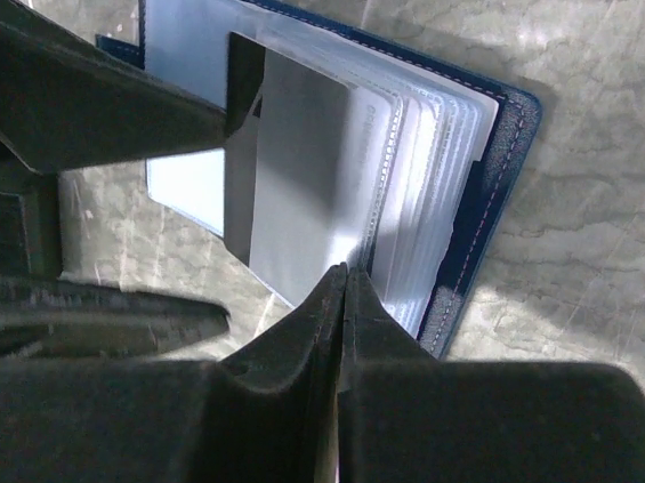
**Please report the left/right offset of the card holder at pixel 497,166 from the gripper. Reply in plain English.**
About 40 mm to the right, I think.

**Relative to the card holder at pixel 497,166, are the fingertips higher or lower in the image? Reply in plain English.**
In the image, the fingertips appear lower than the card holder at pixel 497,166.

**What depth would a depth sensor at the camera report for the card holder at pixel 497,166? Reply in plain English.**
It's roughly 130 mm from the lens.

